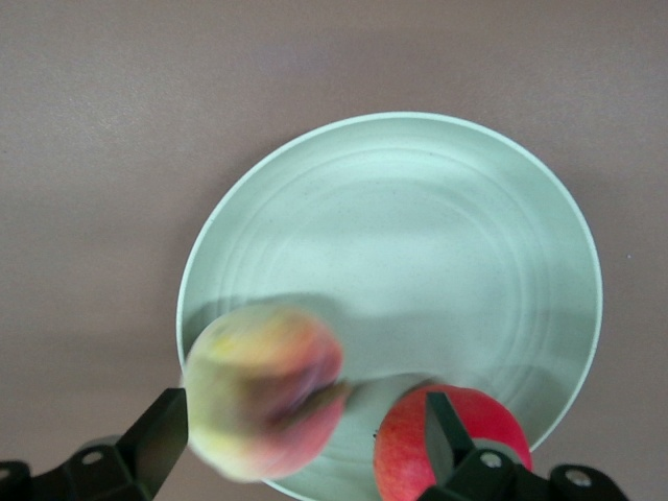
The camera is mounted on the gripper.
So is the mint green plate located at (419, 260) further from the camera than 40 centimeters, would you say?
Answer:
Nope.
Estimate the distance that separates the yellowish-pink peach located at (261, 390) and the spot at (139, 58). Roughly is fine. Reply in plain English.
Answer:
~17 centimeters
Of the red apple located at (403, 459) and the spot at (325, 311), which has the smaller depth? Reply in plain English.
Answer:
the red apple located at (403, 459)
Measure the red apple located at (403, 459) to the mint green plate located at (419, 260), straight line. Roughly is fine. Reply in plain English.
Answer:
approx 10 centimeters
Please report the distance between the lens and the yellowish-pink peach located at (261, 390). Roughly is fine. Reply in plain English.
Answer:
The yellowish-pink peach located at (261, 390) sits about 18 centimeters away.
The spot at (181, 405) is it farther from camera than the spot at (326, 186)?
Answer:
Nope.
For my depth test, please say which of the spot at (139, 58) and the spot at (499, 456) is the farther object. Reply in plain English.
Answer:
The more distant is the spot at (139, 58).
